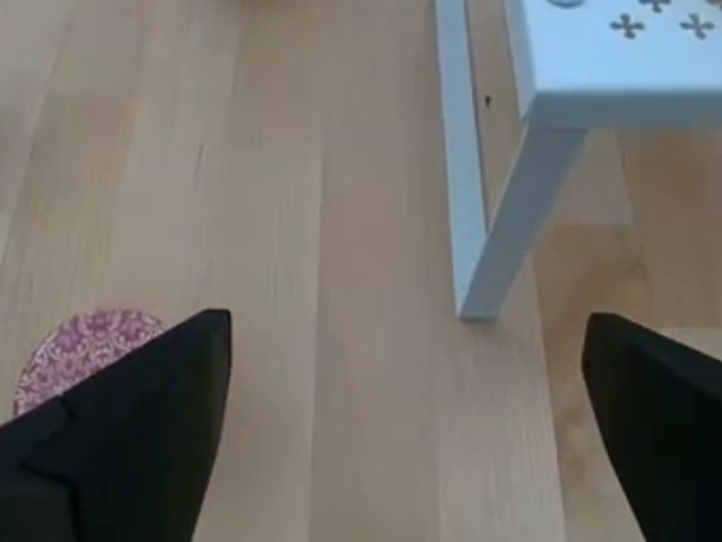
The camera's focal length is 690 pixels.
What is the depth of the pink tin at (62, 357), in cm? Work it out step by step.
Physical size ≈ 4.8 cm
Edges: (17, 384), (141, 311)
Size in the image = √((141 − 17)² + (384 − 311)²) = 144 px
Depth = focal length × physical size ÷ size in the image = 690 × 4.8 ÷ 144 = 23.0 cm
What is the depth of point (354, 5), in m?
0.368
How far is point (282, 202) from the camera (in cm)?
31.2
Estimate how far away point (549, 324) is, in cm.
28.2
